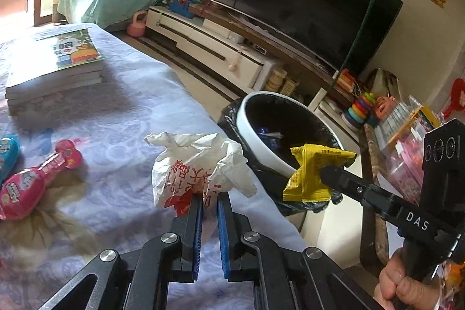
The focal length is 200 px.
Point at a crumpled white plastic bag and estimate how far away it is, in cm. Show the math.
Pixel: (197, 169)
Edges: (151, 177), (246, 162)
Size in pixels = √((246 - 151)² + (177 - 162)²) = 96 px
True size ≈ 5.7 cm
Distance = focal length × true size / size in pixels = 200 × 5.7 / 96 = 11.9 cm
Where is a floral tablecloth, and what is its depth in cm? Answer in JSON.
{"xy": [129, 100], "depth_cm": 24.4}
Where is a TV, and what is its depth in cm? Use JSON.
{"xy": [304, 0], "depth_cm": 88.7}
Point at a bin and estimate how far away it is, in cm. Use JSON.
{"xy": [248, 127], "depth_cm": 24.3}
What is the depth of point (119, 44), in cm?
34.6
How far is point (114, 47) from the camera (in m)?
0.327
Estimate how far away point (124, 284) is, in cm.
5.6
